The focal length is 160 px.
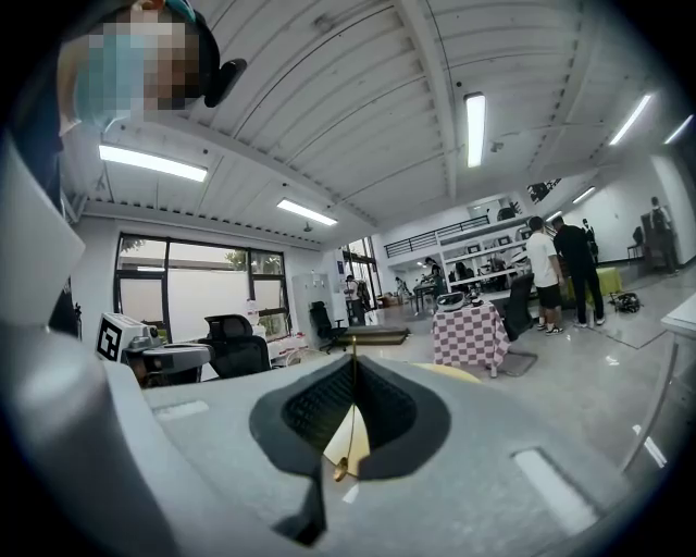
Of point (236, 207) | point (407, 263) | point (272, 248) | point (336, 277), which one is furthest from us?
point (407, 263)

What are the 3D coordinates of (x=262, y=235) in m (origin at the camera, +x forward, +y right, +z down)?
(3.504, -2.081, -0.917)

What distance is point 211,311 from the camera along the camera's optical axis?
2710mm

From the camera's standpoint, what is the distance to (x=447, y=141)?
1600mm

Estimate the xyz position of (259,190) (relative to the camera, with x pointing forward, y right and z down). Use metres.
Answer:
(2.254, -1.475, -1.338)

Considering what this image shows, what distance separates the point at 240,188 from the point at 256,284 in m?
2.226

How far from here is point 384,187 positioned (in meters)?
2.786

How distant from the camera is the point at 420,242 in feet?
24.323

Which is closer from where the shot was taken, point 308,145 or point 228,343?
point 228,343

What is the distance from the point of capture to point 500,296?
2.171 m

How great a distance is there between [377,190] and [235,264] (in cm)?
342.2

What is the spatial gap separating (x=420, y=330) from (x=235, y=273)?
4422 mm

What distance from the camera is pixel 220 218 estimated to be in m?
2.622

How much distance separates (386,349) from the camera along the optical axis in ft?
9.839

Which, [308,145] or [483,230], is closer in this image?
[308,145]

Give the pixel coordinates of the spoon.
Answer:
(340, 470)

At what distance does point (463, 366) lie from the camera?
1.426 metres

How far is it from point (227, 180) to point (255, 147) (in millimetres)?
738
